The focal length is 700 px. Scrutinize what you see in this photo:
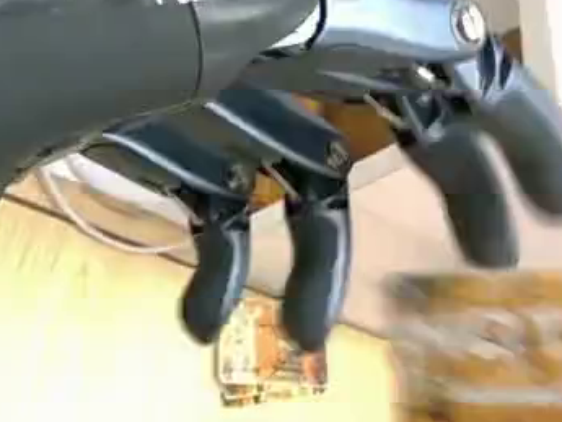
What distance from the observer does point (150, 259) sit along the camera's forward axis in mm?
421

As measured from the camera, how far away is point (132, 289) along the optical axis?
408 mm

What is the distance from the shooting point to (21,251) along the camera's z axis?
373 mm

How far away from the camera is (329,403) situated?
18.74 inches

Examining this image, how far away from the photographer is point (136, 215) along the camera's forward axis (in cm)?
42.3

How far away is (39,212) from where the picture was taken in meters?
0.39

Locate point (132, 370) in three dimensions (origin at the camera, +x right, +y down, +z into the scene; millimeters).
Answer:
(-77, 86, 392)

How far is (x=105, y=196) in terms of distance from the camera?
0.41 metres

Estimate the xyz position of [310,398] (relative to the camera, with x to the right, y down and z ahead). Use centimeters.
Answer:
(2.0, 12.5, 46.5)

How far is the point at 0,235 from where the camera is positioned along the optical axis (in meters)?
0.37

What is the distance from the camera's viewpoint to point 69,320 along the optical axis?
0.38 meters
